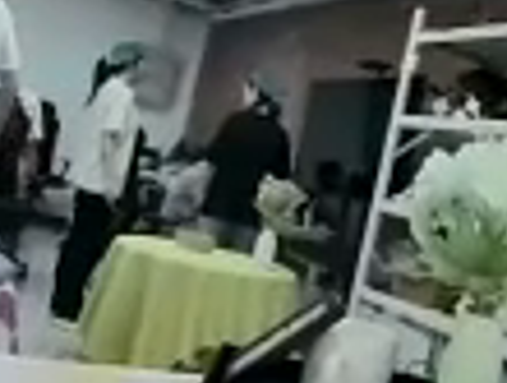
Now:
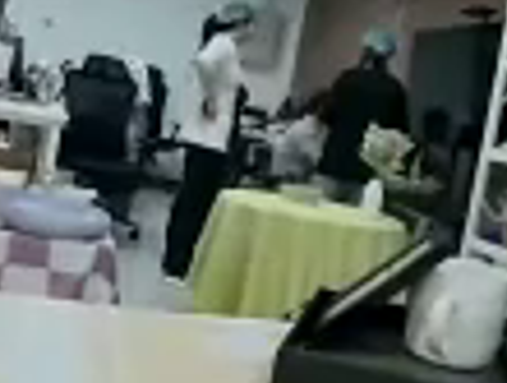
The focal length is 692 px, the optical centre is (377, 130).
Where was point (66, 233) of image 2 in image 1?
out of view
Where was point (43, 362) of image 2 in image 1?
out of view
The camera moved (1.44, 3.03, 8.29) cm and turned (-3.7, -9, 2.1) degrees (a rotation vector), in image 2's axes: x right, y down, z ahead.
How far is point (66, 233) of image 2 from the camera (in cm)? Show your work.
Same point in image 1: out of view, so can't triangulate
Depth ≈ 129.4 cm
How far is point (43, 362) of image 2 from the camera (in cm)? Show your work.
Same point in image 1: out of view, so can't triangulate
Depth ≈ 45.4 cm
